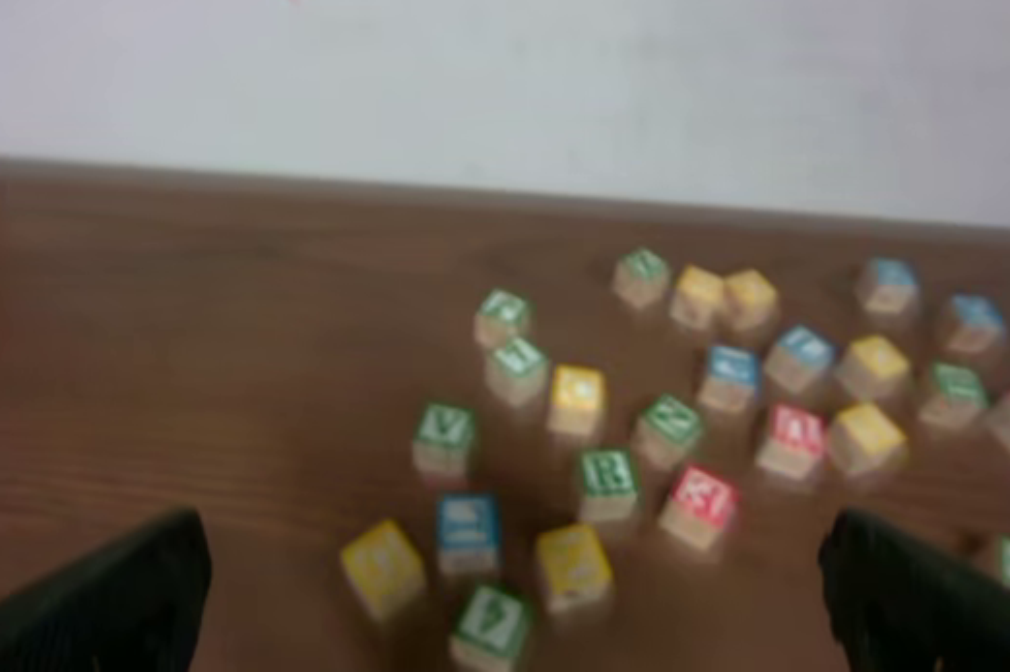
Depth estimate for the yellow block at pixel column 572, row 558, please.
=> ~12.5 in
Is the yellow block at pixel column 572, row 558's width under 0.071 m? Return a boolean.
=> True
